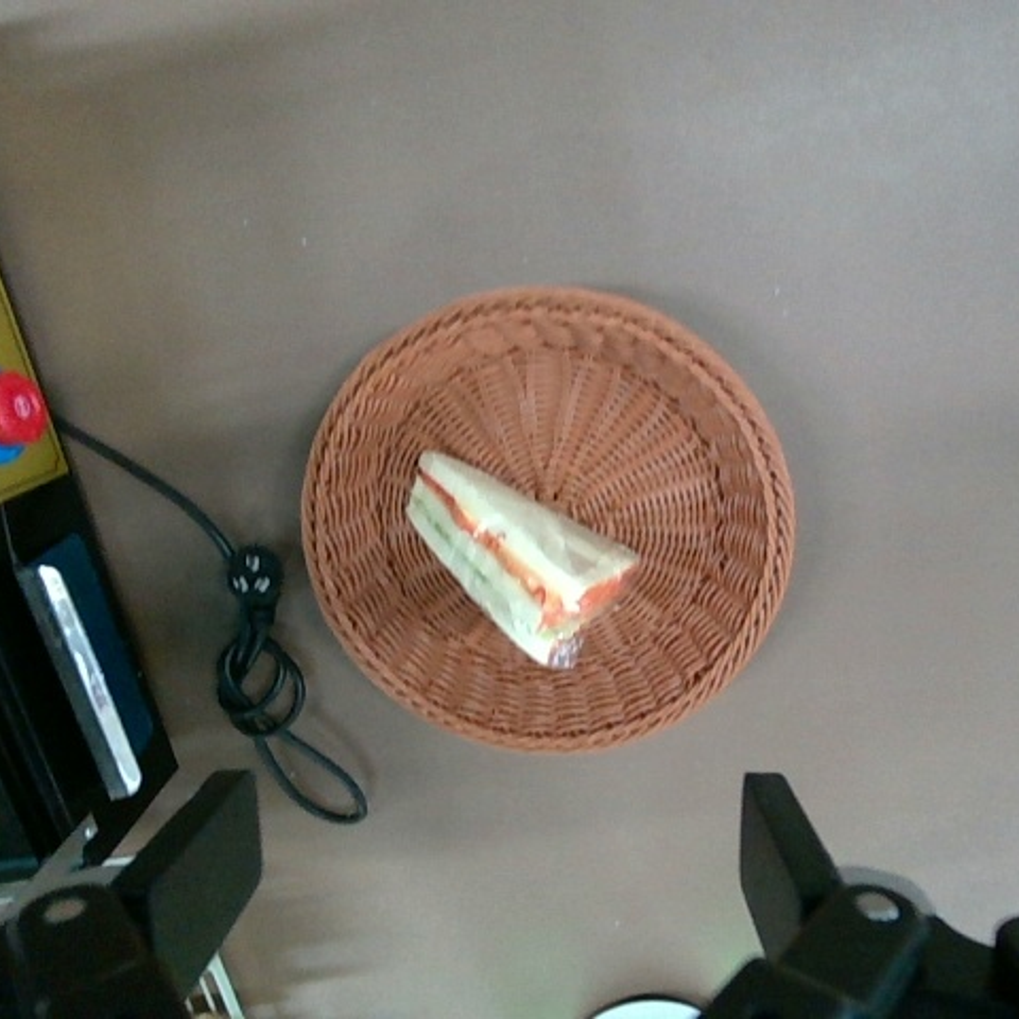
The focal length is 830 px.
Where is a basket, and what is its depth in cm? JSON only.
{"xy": [701, 383], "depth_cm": 46.5}
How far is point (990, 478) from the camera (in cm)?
53.1
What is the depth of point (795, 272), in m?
0.49
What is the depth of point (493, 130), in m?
0.47
